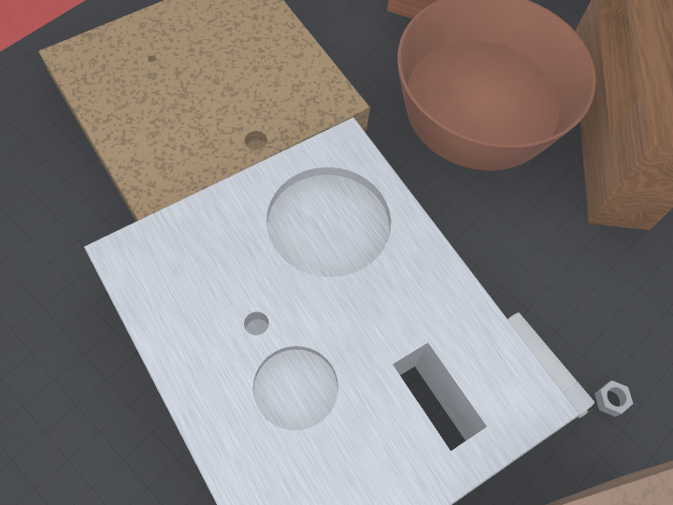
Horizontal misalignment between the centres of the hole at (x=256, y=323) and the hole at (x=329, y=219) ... 57 mm
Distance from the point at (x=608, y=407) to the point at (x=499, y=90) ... 175 mm
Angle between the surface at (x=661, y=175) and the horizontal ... 90°
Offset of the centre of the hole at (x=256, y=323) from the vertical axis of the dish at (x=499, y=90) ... 180 mm
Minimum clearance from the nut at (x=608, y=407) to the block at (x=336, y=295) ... 25 mm
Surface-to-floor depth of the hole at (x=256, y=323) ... 9 mm
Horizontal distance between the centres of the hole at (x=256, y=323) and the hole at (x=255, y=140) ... 100 mm
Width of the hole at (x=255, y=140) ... 11 mm
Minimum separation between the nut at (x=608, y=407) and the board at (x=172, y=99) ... 173 mm
